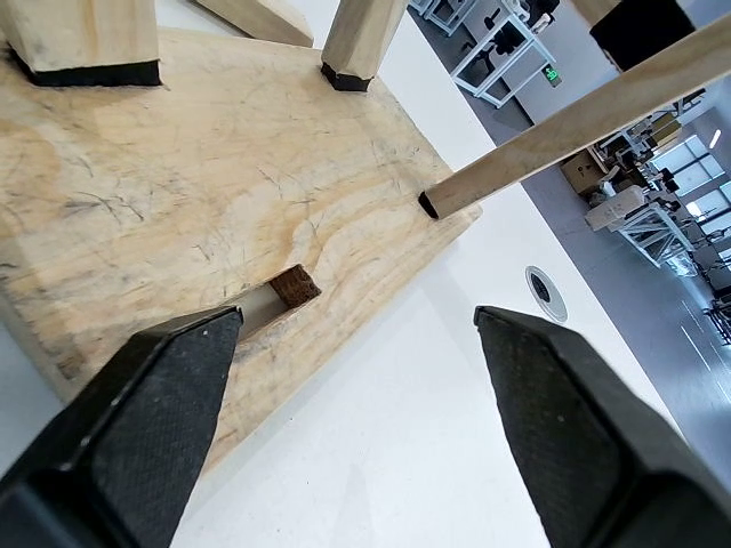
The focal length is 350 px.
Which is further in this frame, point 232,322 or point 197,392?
point 232,322

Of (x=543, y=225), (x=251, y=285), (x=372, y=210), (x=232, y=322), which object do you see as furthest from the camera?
(x=543, y=225)

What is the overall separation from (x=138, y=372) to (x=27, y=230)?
6.8 centimetres

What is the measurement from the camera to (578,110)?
6.54 inches

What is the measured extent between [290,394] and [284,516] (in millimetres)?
37

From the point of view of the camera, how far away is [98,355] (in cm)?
9.0

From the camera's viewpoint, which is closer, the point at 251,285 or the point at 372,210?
the point at 251,285

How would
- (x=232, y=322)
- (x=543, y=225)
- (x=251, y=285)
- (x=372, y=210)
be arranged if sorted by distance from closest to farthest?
1. (x=232, y=322)
2. (x=251, y=285)
3. (x=372, y=210)
4. (x=543, y=225)

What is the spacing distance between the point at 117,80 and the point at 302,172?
0.074 metres

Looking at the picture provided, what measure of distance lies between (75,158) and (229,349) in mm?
78

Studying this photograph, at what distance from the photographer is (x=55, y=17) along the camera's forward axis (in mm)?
99

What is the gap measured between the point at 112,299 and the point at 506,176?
191 mm

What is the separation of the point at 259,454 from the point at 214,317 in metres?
0.055

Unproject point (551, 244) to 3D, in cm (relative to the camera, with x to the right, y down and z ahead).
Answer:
(21.5, -5.8, 39.3)

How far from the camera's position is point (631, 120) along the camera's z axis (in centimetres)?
15.7

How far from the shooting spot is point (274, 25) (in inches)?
8.67

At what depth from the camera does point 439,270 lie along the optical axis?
0.229 metres

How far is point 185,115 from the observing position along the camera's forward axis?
0.137 metres

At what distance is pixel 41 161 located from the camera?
10.0 cm

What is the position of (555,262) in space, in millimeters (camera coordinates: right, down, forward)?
(211, -37, 376)

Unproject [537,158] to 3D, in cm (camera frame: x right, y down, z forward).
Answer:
(9.3, -7.3, 18.3)

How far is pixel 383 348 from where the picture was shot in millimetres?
168

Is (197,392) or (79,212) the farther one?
(79,212)
